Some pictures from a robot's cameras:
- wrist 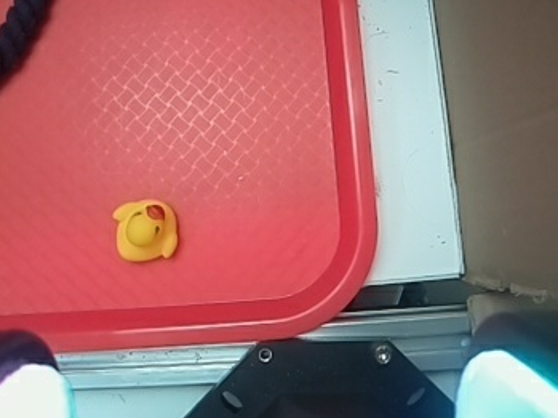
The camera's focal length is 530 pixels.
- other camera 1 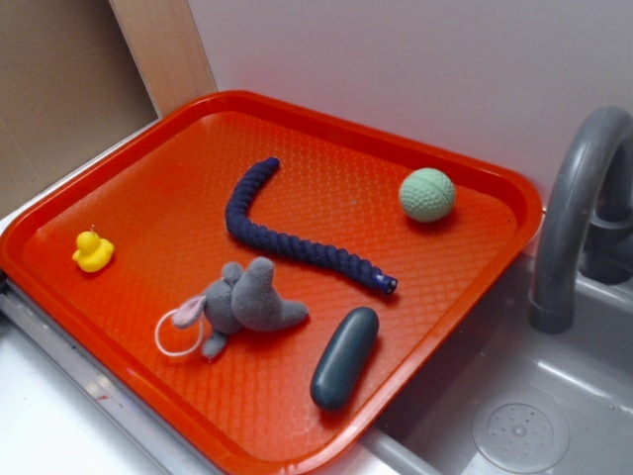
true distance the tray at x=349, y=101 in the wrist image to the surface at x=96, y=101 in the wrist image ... 0.14 m
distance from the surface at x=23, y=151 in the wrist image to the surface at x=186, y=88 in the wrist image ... 0.10 m
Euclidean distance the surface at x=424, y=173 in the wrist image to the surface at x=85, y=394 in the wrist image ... 0.23 m
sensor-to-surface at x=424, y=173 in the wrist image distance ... 0.30 m
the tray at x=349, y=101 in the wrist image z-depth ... 0.29 m
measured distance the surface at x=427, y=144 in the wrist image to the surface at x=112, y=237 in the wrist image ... 0.18 m
